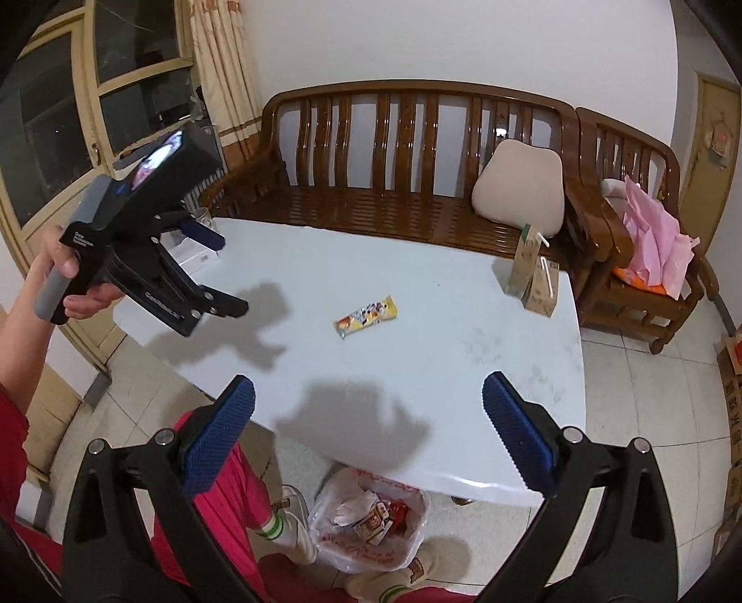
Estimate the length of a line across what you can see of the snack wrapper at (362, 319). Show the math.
True size ≈ 10.2 cm
Edges: (337, 331), (395, 305)
Apparent size = √((395 − 337)² + (331 − 305)²) = 64 px
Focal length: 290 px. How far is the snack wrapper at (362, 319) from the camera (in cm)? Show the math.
Depth = focal length × true size / apparent size = 290 × 10.2 / 64 = 46.2 cm
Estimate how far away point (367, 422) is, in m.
0.356
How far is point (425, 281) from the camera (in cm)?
54.4
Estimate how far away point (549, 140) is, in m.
1.022
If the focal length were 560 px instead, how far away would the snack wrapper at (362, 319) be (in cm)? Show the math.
Depth = focal length × true size / apparent size = 560 × 10.2 / 64 = 89.2 cm
